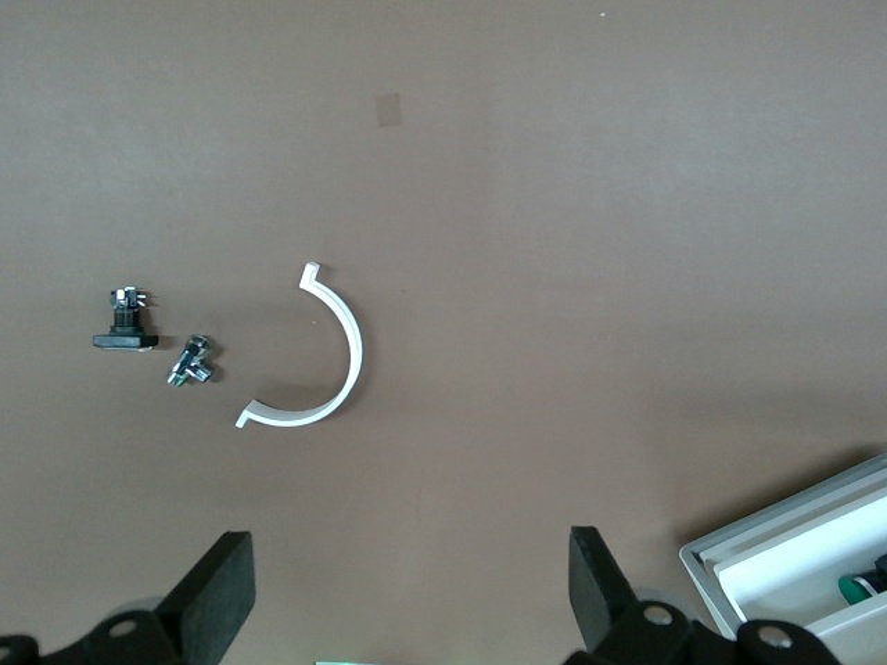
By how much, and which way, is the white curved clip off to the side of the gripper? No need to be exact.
left 192 mm
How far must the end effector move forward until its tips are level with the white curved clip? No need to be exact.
400 mm
